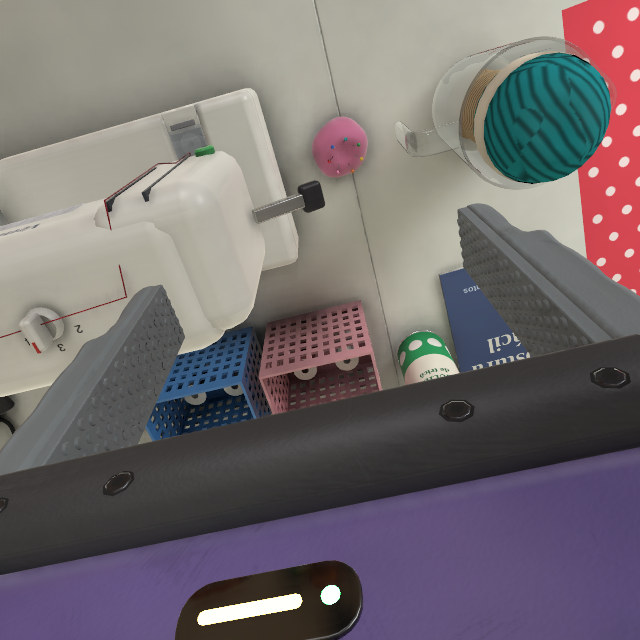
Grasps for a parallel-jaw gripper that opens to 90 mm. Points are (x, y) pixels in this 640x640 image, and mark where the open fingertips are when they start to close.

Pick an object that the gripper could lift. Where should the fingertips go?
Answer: [[305, 162], [374, 131]]

